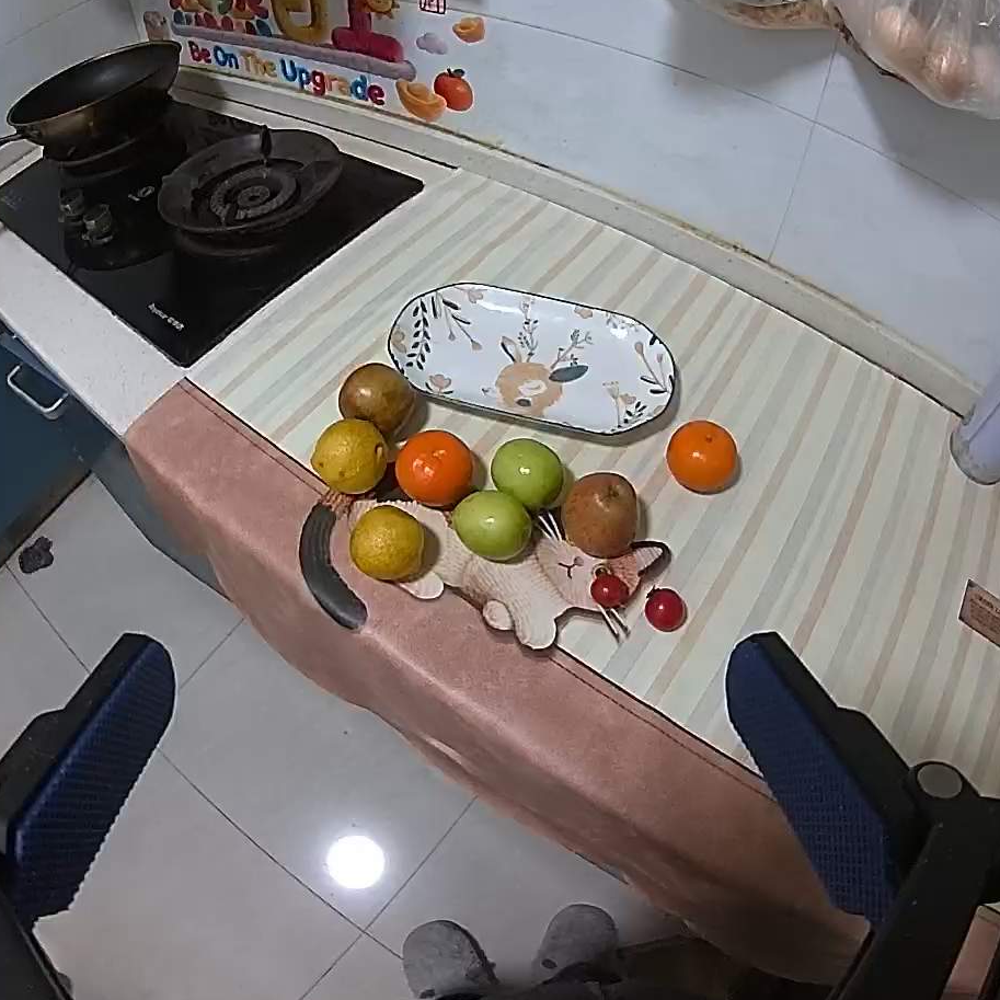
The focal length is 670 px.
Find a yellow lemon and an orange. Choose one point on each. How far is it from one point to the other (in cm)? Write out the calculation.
Yellow lemon: pixel (386, 539), depth ≈ 50.7 cm
Orange: pixel (434, 464), depth ≈ 54.6 cm
Gap across the image ≈ 6.6 cm
Depth gap = 54.6 − 50.7 = 3.9 cm
Straight-line distance = √(gap across the image² + depth gap²) = √(6.6² + 3.9²) = 7.7 cm
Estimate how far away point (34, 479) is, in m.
1.381
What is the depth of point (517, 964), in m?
0.930
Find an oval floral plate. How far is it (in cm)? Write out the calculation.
Location: (476, 346)
Edge pixels: (391, 328), (673, 387)
Span in the image = √((673 − 391)² + (387 − 328)²) = 288 px
Actual span ≈ 28.3 cm
Depth = focal length × actual span / span in the image = 670 × 28.3 / 288 = 65.8 cm
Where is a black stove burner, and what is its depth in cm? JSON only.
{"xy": [269, 203], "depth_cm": 81.1}
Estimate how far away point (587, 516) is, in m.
0.511
